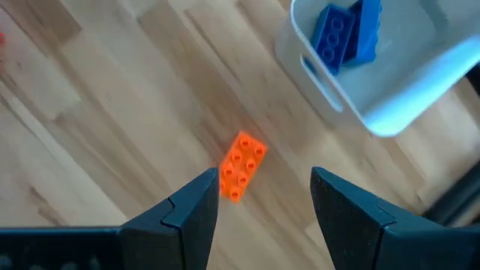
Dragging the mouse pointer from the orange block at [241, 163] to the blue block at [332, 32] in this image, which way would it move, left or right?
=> Right
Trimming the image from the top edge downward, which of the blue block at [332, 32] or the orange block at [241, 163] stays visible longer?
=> The orange block
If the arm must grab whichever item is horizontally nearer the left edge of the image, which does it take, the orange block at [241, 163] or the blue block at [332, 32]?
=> The orange block
